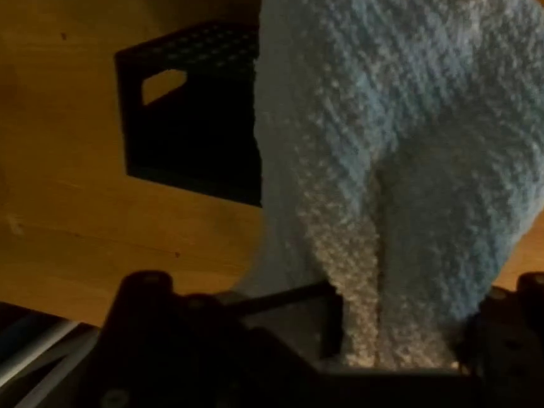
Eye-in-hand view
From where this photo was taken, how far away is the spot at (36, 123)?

48.9 cm.

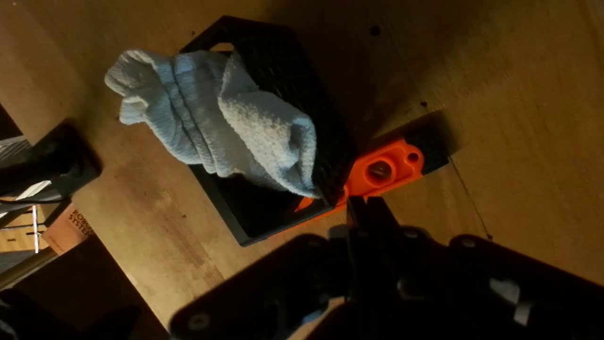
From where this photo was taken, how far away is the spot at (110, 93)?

39.9 cm.

